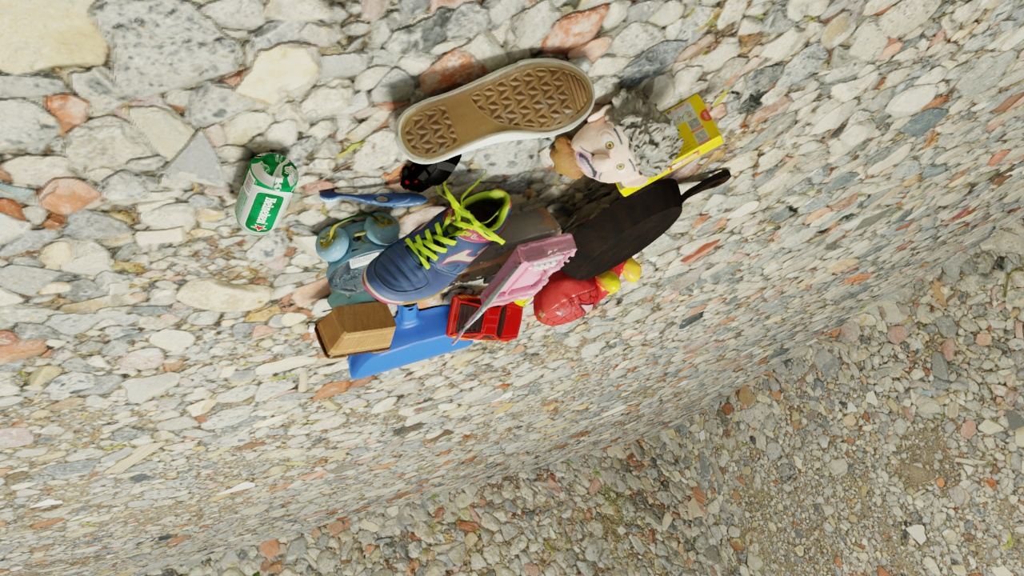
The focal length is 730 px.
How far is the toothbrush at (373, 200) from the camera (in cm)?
91.4
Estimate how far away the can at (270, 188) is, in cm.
81.5
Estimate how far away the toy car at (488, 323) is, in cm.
132.6
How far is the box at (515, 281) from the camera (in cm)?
108.7
